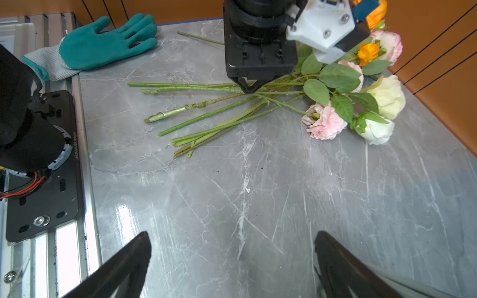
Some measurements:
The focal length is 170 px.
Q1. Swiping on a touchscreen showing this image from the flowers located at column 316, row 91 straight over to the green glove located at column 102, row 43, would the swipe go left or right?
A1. left

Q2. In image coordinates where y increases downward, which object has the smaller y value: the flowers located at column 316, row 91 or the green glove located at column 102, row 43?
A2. the green glove

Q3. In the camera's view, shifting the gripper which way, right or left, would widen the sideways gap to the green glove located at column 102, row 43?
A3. right

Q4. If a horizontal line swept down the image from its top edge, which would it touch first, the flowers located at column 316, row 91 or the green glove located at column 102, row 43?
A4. the green glove

